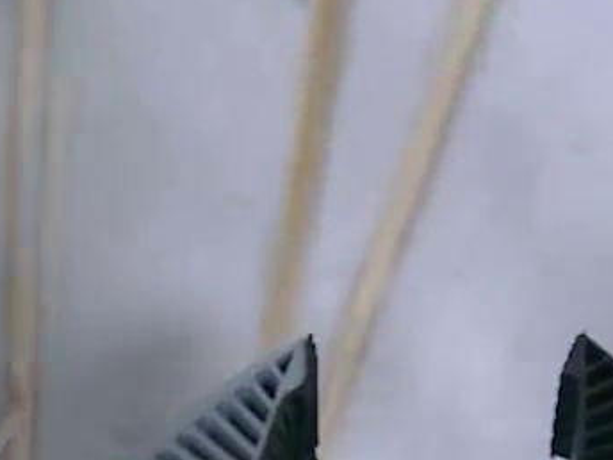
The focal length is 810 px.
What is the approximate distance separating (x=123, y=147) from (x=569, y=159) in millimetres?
91

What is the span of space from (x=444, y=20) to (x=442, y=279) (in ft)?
0.186

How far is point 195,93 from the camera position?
16.2cm

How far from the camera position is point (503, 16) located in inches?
5.92

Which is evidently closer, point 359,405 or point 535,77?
point 535,77

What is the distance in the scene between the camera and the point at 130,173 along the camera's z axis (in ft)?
0.552

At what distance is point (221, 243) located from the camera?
0.173 metres

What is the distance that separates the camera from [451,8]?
0.151 meters

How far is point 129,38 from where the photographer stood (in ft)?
0.518

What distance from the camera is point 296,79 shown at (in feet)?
0.527

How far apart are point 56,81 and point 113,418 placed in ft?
0.267

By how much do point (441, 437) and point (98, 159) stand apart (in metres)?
0.105

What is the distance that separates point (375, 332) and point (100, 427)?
0.230 feet

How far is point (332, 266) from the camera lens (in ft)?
0.575

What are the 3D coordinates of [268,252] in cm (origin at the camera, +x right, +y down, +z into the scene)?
(-0.8, 0.5, 17.4)

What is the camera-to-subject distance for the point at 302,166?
0.167m

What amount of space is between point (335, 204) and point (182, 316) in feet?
0.143

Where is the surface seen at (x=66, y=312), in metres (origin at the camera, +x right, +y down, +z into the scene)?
(-0.053, 0.018, 0.182)

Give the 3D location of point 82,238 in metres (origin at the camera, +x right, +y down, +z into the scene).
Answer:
(-0.047, 0.002, 0.174)
